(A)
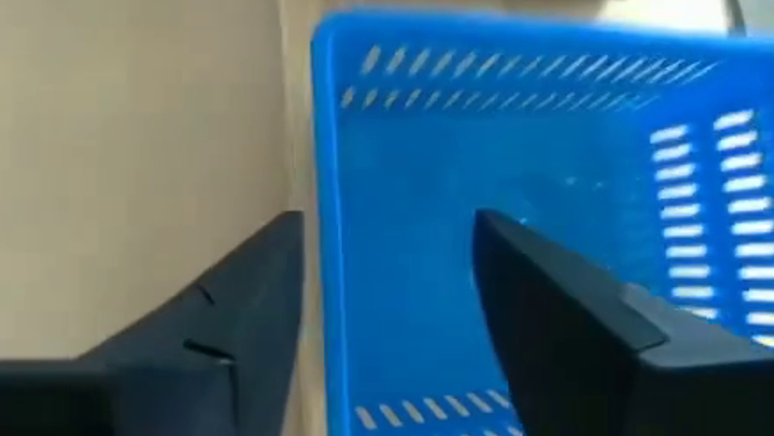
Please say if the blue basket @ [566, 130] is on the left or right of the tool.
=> right
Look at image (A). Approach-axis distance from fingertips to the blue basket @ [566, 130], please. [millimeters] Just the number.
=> 141
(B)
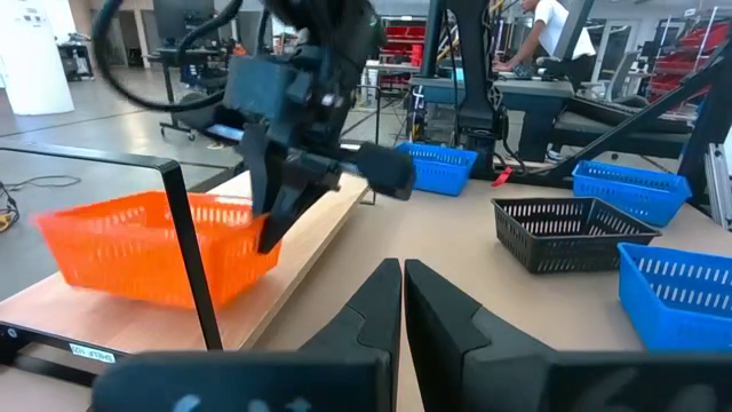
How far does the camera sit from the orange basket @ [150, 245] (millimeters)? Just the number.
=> 228
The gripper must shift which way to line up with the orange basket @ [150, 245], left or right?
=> left
